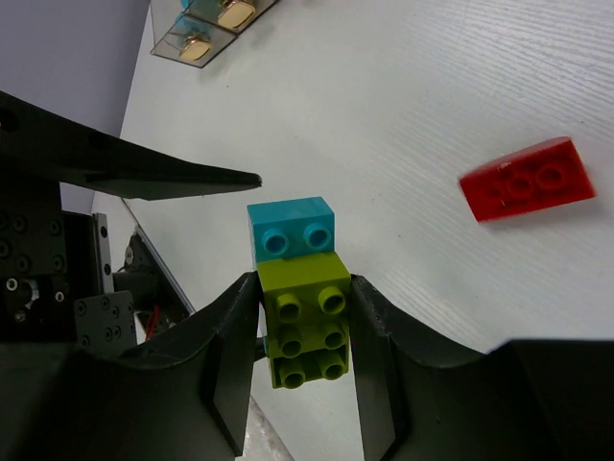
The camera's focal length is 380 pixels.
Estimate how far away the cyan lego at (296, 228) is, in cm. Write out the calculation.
Real span ≈ 3.1 cm
Edges: (251, 234), (334, 223)
Span in the image = √((334 - 251)² + (234 - 223)²) = 84 px
Distance = focal length · real span / span in the image = 380 · 3.1 / 84 = 14.0 cm
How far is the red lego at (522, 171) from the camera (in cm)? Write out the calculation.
Real span ≈ 3.4 cm
Edges: (518, 151), (532, 210)
Span in the image = √((532 - 518)² + (210 - 151)²) = 61 px
Distance = focal length · real span / span in the image = 380 · 3.4 / 61 = 21.2 cm
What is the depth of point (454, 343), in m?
0.079
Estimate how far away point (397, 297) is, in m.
0.289
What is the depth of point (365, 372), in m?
0.106
